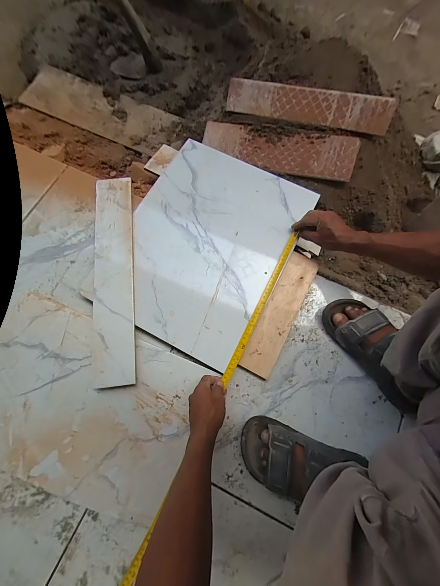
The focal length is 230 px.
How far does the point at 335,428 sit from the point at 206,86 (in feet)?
4.51

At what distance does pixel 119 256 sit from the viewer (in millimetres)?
543

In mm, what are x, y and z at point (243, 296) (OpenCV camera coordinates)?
(54, 10, 529)

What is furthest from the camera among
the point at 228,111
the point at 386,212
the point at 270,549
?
the point at 228,111

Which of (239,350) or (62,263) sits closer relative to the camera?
(239,350)

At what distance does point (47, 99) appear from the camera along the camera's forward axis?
0.92m

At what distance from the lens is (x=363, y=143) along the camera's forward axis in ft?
2.26

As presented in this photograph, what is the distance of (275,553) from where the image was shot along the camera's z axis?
0.43 meters

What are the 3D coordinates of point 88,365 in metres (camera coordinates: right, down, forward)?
(-0.282, 0.158, 0.510)

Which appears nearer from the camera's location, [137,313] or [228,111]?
[137,313]

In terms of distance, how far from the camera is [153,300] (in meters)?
0.53

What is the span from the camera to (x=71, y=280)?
1.899 ft

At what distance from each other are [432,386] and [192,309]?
1.397 ft

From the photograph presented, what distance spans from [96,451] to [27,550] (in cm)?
19.7

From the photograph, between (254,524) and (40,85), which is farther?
(40,85)

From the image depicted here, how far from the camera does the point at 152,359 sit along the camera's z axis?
512 mm

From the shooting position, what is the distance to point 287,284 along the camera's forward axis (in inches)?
21.46

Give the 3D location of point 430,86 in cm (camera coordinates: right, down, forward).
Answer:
(101.1, -99.0, 112.1)

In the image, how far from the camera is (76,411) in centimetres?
48.9

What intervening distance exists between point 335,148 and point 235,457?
86.3cm

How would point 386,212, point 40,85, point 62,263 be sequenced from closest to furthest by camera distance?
point 62,263
point 386,212
point 40,85

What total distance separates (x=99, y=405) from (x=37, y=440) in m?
0.13

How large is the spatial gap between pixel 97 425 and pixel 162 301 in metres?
0.28
